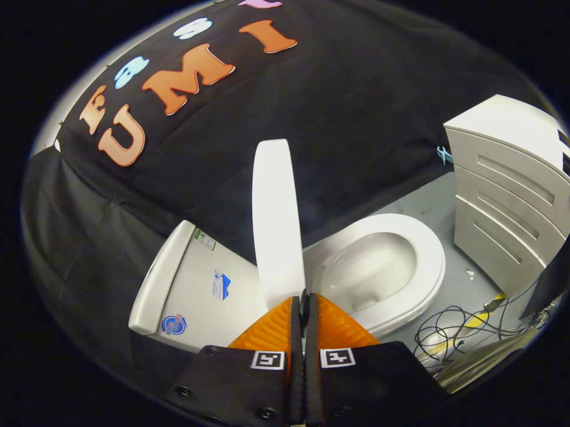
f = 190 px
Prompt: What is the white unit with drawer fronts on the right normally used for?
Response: It is normally used for storing things in its drawers.

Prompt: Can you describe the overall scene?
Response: A white toilet stands in front of black fabric that has colourful letters on it, with a white drawer unit off to the right. Some dark cables lie tangled on the grey floor. A gripper with orange pads and black-and-white markers is in the foreground.

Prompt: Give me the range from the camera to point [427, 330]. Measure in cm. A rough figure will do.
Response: 42

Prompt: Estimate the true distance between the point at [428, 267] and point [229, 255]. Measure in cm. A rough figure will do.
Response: 54

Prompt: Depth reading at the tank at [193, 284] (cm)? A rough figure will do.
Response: 38

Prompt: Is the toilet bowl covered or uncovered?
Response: The toilet bowl is uncovered.

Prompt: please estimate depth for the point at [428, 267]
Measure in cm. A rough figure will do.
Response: 29

